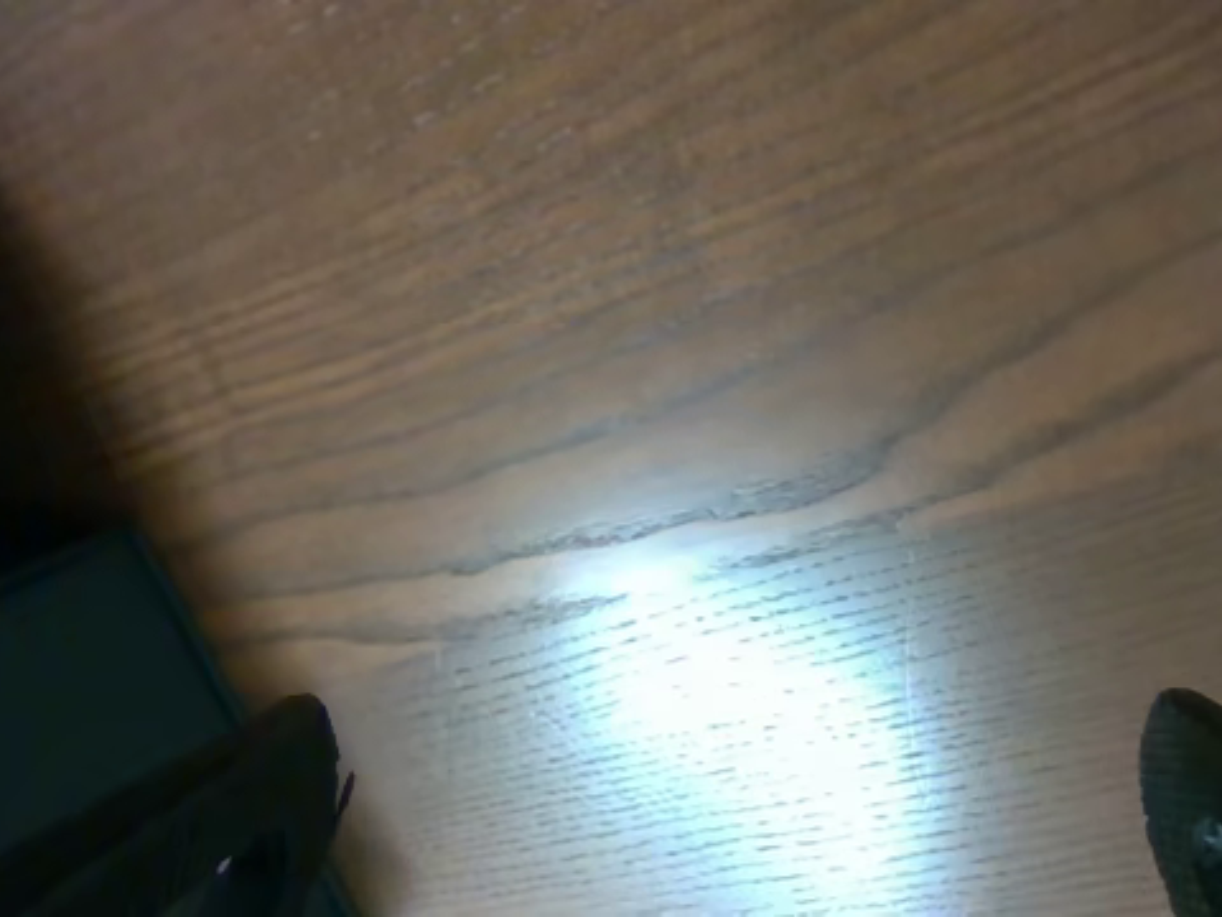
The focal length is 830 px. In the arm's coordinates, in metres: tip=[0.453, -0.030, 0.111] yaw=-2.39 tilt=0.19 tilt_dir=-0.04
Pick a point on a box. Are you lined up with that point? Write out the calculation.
Box: at (47, 689)
Going straight down, the gripper lands at: (794, 457)
Gap right in the image ≈ -0.192 m
Gap up in the image ≈ -0.060 m
Image right, in the arm's axes = (cos(yaw), sin(yaw)) = (cos(-2.39), sin(-2.39)) = (-0.731, -0.683)
Image up, in the arm's axes = (-sin(yaw), cos(yaw)) = (0.683, -0.731)
Move = gap right * image right + gap up * image up = -0.192 * (-0.731, -0.683) + (-0.060) * (0.683, -0.731) = (0.099, 0.175) m
Goal = tip + move = (0.453, -0.030) + (0.099, 0.175) = (0.552, 0.145) m
Distance to move = sqrt(0.099^2 + 0.175^2) = 0.201 m
Lined up (within 0.02 m)? 0.201 >= 0.02, so no
